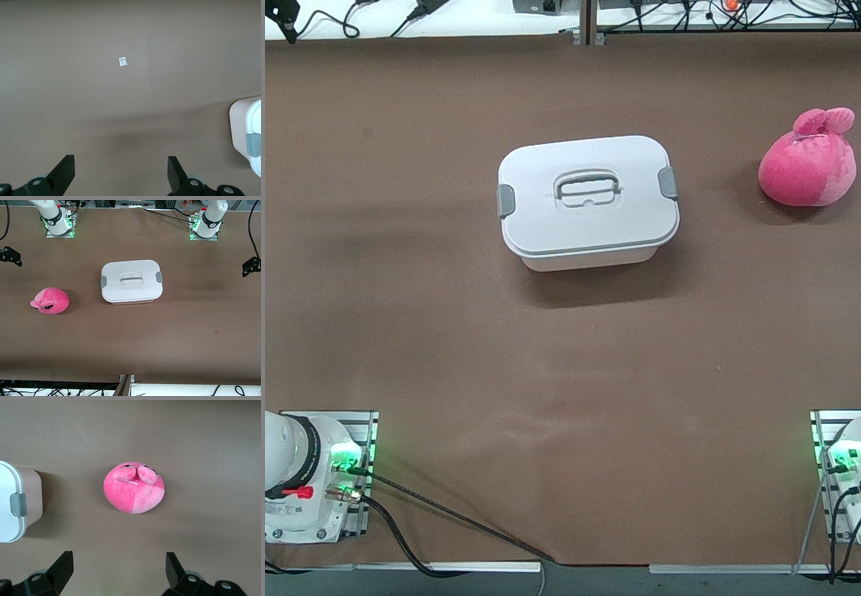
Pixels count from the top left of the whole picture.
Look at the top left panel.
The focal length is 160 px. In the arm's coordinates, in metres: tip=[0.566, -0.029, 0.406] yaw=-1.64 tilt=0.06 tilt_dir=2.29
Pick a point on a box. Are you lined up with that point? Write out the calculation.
Box: pixel (247, 130)
Where the gripper would land: (133, 102)
Gap right in the image: about 0.313 m
Gap up in the image: about -0.063 m
Image right, in the arm's axes = (cos(yaw), sin(yaw)) = (cos(-1.64), sin(-1.64)) = (-0.069, -0.998)
Image up, in the arm's axes = (-sin(yaw), cos(yaw)) = (0.998, -0.069)
Move = gap right * image right + gap up * image up = 0.313 * (-0.069, -0.998) + (-0.063) * (0.998, -0.069) = (-0.084, -0.308) m
Target = tip + move = (0.566, -0.029) + (-0.084, -0.308) = (0.482, -0.337) m
Distance to move = sqrt((-0.084)^2 + (-0.308)^2) = 0.319 m
Lined up (within 0.02 m)? 0.319 >= 0.02, so no
